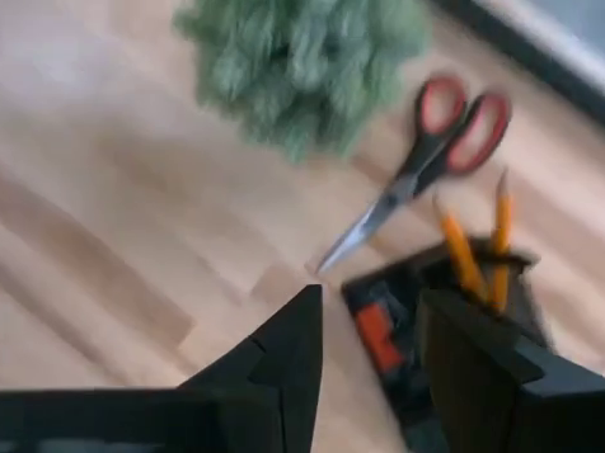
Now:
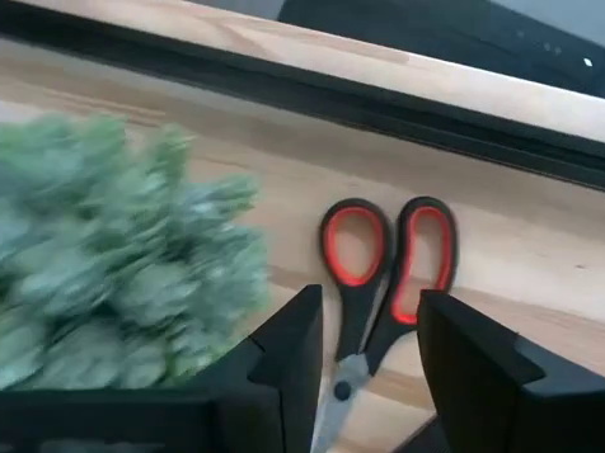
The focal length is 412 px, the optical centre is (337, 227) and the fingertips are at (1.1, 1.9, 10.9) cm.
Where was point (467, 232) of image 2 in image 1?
[513, 123]
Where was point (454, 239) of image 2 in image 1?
[505, 126]
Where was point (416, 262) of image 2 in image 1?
[473, 131]
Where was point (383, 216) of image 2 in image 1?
[465, 93]
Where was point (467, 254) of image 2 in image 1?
[508, 138]
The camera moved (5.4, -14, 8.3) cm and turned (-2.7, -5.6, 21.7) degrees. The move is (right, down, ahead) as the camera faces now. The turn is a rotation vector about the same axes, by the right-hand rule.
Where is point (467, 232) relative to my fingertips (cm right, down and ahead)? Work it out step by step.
In image 1: (513, 123)
Lens distortion: small
With the camera's turn undone = (513, 123) rotated by (2.7, 5.6, -21.7) degrees = (506, 28)
Shift in y = 28 - 232 = -204 px
Pixels from centre = 28 - 227 = -199 px
Depth = (focal length * move down - pixels from centre * move ahead) / shift = (412 * (-14) - (-199) * 8.3) / (-204) = (-5768 - (-1651.7)) / (-204) = -4116.3 / (-204) = 20.2 cm
Right of the camera = (x - centre x) * depth / focal length = (467 - 337) * 20.2 / 412 = 6.4 cm
Down from the camera = (y - centre y) * depth / focal length = (232 - 227) * 20.2 / 412 = 0.2 cm
From the fingertips = (right, down, depth) - fingertips = (6.4, 0.2, 20.2) - (1.1, 1.9, 10.9) = (5.3, -1.7, 9.3) cm
Would closing now pinch that exact spot? no
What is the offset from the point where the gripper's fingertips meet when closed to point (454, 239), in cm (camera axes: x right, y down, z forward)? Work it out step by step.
In image 1: (505, 126)
Lens distortion: small
With the camera's turn undone = (505, 126) rotated by (2.7, 5.6, -21.7) degrees = (499, 35)
Shift in y = 35 - 239 = -204 px
Pixels from centre = 35 - 227 = -192 px
Depth = (focal length * move down - pixels from centre * move ahead) / shift = (412 * (-14) - (-192) * 8.3) / (-204) = (-5768 - (-1593.6)) / (-204) = -4174.4 / (-204) = 20.5 cm
Right of the camera = (x - centre x) * depth / focal length = (454 - 337) * 20.5 / 412 = 5.8 cm
Down from the camera = (y - centre y) * depth / focal length = (239 - 227) * 20.5 / 412 = 0.6 cm
From the fingertips = (right, down, depth) - fingertips = (5.8, 0.6, 20.5) - (1.1, 1.9, 10.9) = (4.7, -1.3, 9.6) cm
Would closing now pinch that exact spot? no
